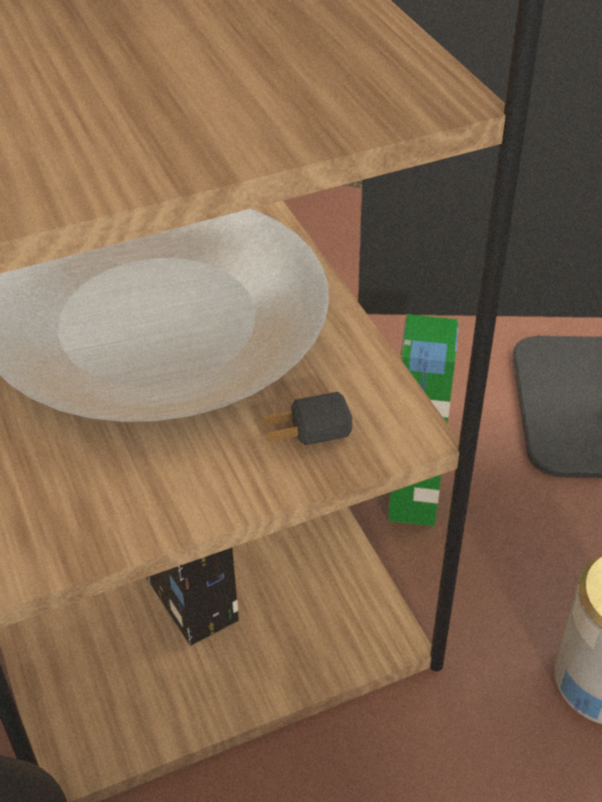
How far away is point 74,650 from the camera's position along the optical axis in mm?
788

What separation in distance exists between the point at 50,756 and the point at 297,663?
7.00 inches

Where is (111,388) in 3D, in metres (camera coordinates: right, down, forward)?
(-0.113, -0.008, 0.659)

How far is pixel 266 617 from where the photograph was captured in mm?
806

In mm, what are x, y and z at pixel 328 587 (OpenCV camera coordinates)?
(21, 140, 824)

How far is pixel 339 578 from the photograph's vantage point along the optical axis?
2.724 feet

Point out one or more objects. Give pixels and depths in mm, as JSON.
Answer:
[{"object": "plate", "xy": [163, 319], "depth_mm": 706}]

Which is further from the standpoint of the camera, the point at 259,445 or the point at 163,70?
the point at 259,445

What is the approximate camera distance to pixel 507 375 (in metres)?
1.00

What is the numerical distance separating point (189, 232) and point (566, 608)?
1.290ft

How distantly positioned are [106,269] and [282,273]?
12.1 cm

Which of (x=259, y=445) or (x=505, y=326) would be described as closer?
(x=259, y=445)

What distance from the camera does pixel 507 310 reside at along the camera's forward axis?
2.935 ft

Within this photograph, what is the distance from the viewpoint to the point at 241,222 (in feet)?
2.48

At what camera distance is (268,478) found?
615 millimetres

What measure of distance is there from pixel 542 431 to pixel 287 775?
373 mm

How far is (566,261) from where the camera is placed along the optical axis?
2.812 ft

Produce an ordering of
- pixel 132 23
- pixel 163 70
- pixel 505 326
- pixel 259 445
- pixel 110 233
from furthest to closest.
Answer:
pixel 505 326 → pixel 259 445 → pixel 132 23 → pixel 163 70 → pixel 110 233
